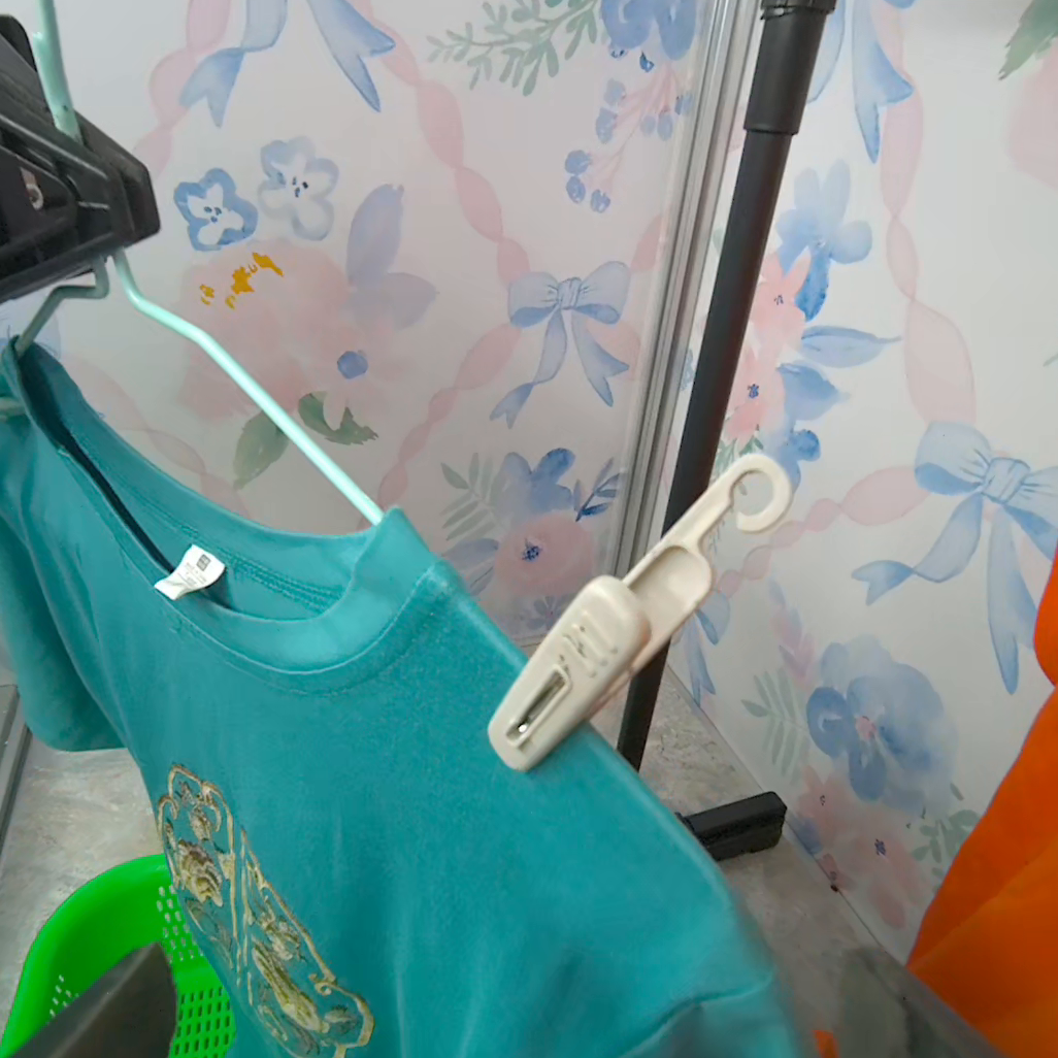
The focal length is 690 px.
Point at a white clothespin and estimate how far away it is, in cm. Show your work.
Pixel: (619, 621)
Opposite edges: (607, 575), (668, 641)
Span in the image = sqrt((668 - 607)**2 + (641 - 575)**2) = 90 px
True span ~ 1.9 cm
Depth = focal length * true span / span in the image = 690 * 1.9 / 90 = 14.6 cm
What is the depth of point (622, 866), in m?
0.155
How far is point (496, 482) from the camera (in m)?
0.835
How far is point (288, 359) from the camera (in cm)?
67.4
